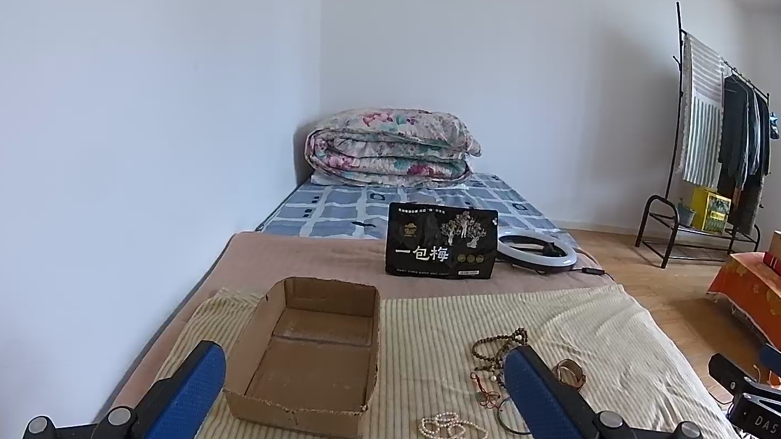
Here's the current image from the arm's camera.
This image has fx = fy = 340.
Q: Does the black snack bag seen at (432, 242) fit in 4.5in of space side to side? Return a boolean.
A: false
Q: Distance of the cardboard box seen at (301, 365) from the lens? Use a full sentence.
A: The cardboard box seen at (301, 365) lies at roughly 17.7in from the camera.
Q: depth from camera for the black snack bag seen at (432, 242)
Use a full sentence.
A: From the lens, the black snack bag seen at (432, 242) is about 27.0in away.
Q: Before I go further, how long is the black snack bag seen at (432, 242)? Use a full sentence.
A: In the real world, the longest dimension of the black snack bag seen at (432, 242) is about 9.3in.
